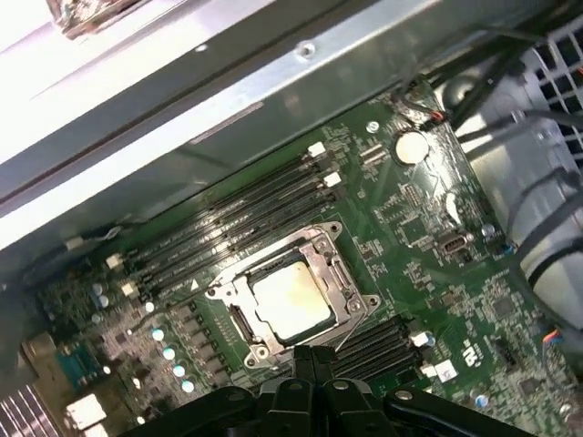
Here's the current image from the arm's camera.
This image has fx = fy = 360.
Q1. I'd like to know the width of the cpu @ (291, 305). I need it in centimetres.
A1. 4.3 cm

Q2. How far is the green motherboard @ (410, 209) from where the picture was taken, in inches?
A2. 9.4 in

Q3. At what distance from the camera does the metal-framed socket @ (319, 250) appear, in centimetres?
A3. 23.8 cm

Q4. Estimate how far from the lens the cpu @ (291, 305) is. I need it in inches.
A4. 9.4 in

